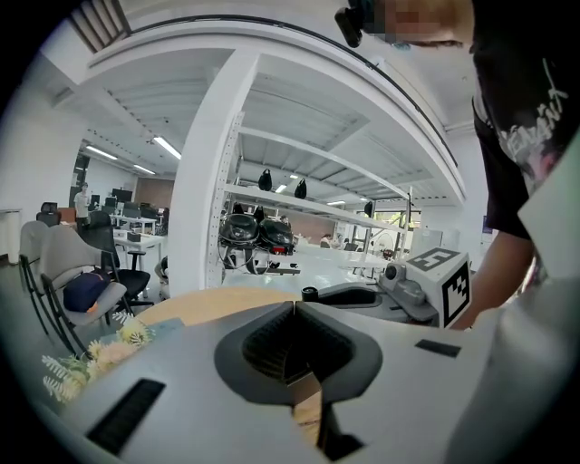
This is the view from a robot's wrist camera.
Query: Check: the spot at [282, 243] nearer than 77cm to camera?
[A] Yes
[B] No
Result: B
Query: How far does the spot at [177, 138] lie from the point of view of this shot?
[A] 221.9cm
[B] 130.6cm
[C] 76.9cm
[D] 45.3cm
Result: A
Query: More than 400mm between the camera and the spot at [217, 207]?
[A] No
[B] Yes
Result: B
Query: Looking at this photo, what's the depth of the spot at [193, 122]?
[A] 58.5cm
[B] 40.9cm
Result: A
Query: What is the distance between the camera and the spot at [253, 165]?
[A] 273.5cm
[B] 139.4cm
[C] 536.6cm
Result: B
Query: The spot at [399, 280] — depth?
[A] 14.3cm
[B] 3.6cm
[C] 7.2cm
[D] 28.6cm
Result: A
